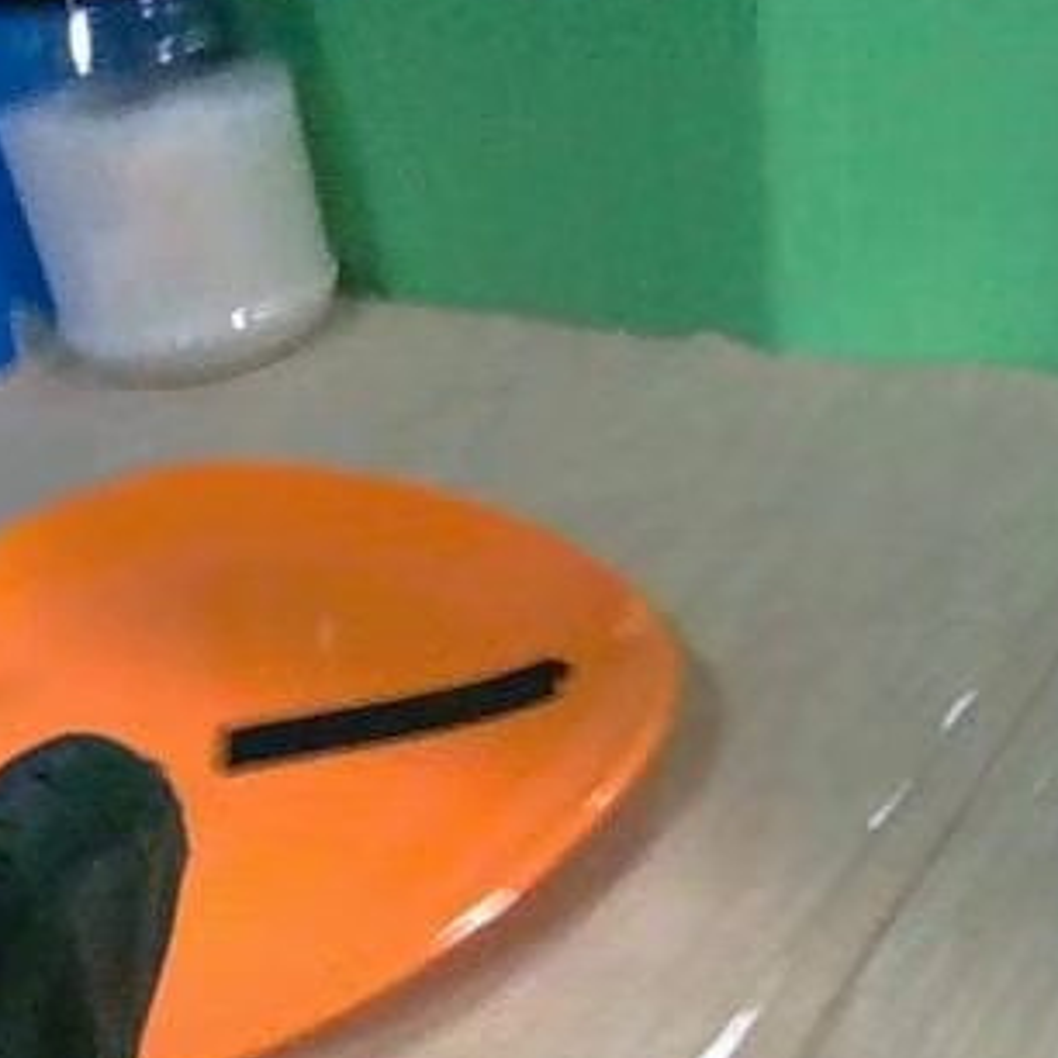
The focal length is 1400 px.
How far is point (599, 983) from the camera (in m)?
0.269
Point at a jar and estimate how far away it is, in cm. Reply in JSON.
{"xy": [146, 129], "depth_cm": 49.4}
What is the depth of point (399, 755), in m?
0.323
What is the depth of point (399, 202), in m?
0.551
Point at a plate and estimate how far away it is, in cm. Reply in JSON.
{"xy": [392, 693], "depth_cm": 34.1}
